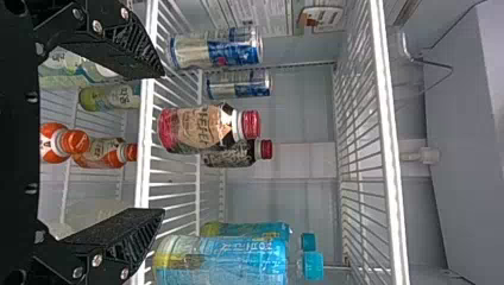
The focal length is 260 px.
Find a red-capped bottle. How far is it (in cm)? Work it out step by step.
Location: (208, 127)
Opposite edges: (158, 133), (259, 124)
Apparent size = sqrt((259 - 158)^2 + (133 - 124)^2) = 101 px
True size ≈ 12.9 cm
Distance = focal length * true size / apparent size = 260 * 12.9 / 101 = 33.2 cm
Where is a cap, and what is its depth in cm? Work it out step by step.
Location: (314, 258)
Opposite edges: (303, 266), (322, 266)
Apparent size = 322 - 303 = 19 px
True size ≈ 2.2 cm
Distance = focal length * true size / apparent size = 260 * 2.2 / 19 = 30.1 cm
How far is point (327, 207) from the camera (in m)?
0.603
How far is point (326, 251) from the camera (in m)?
0.591
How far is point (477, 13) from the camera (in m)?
0.418
